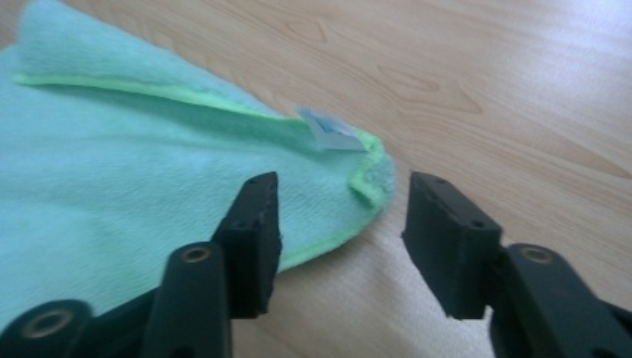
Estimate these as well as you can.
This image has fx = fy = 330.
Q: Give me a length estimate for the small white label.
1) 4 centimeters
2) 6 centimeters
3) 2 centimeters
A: 1)
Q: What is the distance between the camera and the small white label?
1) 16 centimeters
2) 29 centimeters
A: 1)
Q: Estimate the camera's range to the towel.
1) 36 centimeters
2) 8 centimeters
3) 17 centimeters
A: 3)
